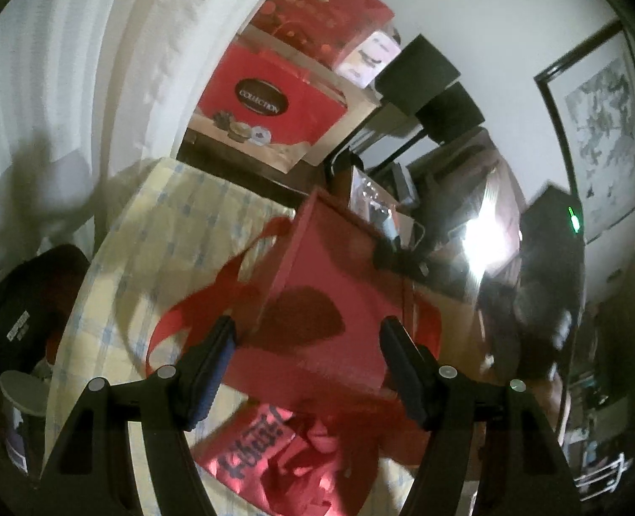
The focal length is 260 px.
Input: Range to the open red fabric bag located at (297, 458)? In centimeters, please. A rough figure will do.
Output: 17 centimeters
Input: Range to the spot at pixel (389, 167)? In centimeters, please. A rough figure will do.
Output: 105 centimeters
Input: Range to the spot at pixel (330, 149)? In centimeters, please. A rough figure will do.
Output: 65 centimeters
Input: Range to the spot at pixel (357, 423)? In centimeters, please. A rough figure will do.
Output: 22 centimeters
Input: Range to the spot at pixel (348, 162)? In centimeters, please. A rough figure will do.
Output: 91 centimeters
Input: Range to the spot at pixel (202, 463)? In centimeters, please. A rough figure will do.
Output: 13 centimeters
